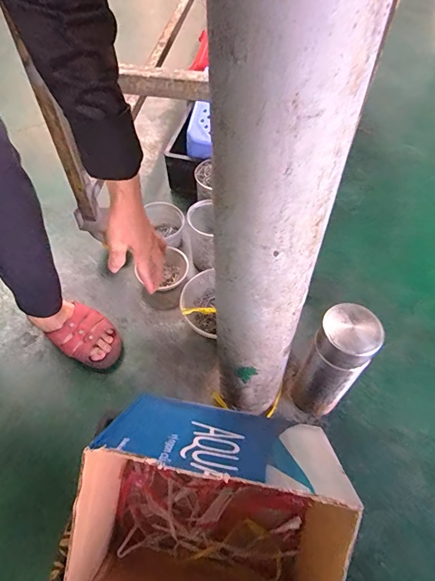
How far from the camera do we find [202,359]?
2.499 ft

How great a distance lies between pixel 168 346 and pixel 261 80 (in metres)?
0.612

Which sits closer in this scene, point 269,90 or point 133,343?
point 269,90

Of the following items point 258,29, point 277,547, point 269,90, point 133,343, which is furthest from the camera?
point 133,343

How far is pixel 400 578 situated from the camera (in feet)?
1.874

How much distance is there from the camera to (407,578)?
22.46 inches

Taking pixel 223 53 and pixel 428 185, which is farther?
pixel 428 185

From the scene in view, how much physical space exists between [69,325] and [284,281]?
510 mm

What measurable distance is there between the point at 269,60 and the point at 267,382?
468 mm

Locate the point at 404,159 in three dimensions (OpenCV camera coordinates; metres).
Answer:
(0.564, -0.395, 1.176)

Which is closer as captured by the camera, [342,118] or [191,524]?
[342,118]

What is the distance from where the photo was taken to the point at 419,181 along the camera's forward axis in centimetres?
108.0

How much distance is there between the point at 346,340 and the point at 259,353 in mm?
116

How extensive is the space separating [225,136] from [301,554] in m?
0.540

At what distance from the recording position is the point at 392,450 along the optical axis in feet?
2.210

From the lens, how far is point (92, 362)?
745 mm

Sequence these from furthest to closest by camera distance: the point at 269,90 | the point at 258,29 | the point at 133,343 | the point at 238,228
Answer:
the point at 133,343
the point at 238,228
the point at 269,90
the point at 258,29

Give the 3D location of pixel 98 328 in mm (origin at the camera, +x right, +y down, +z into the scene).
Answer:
(-235, 76, 771)

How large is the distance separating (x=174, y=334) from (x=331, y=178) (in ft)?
1.817

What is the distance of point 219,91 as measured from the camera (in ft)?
0.854

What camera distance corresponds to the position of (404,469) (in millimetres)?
658

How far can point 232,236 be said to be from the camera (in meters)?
0.354

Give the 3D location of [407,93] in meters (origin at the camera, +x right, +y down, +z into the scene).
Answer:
(0.748, -0.776, 1.534)
